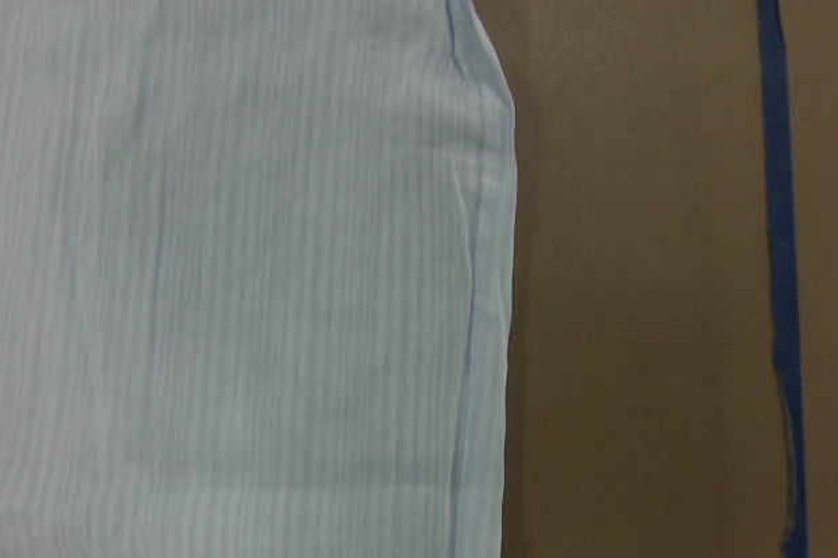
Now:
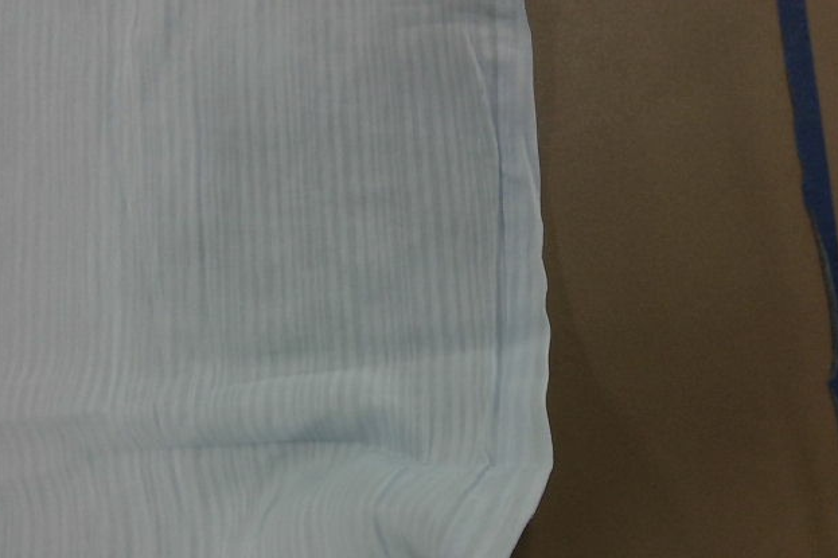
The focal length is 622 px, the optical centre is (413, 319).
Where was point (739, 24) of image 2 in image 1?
[719, 186]
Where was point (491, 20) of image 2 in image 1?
[479, 152]
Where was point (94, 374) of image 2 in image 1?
[20, 469]
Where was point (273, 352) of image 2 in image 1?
[217, 465]
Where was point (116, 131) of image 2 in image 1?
[73, 206]
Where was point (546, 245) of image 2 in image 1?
[510, 384]
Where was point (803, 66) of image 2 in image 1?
[775, 237]
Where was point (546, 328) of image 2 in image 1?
[501, 474]
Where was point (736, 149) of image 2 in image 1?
[703, 311]
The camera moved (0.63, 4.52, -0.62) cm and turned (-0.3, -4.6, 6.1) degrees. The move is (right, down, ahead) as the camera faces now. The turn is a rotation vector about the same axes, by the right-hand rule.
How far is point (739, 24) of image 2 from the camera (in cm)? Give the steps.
Match in image 1: (719, 186)
Lens distortion: small
Corrected for the turn = (719, 186) rotated by (0.3, 4.6, -6.1) degrees = (767, 141)
Parallax in y = 141 − 24 = 117 px
Pixels from centre = 141 − 319 = -178 px
Depth = (focal length × move down − pixels from centre × move ahead) ÷ parallax = (622 × 4.52 − (-178) × (-0.62)) ÷ 117 = (2811.44 − 110.36) ÷ 117 = 2701.08 ÷ 117 = 23.1 cm
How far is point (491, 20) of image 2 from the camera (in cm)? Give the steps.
Match in image 1: (479, 152)
Lens distortion: small
Corrected for the turn = (479, 152) rotated by (0.3, 4.6, -6.1) degrees = (511, 138)
Parallax in y = 138 − 20 = 118 px
Pixels from centre = 138 − 319 = -181 px
Depth = (focal length × move down − pixels from centre × move ahead) ÷ parallax = (622 × 4.52 − (-181) × (-0.62)) ÷ 118 = (2811.44 − 112.22) ÷ 118 = 2699.22 ÷ 118 = 22.9 cm
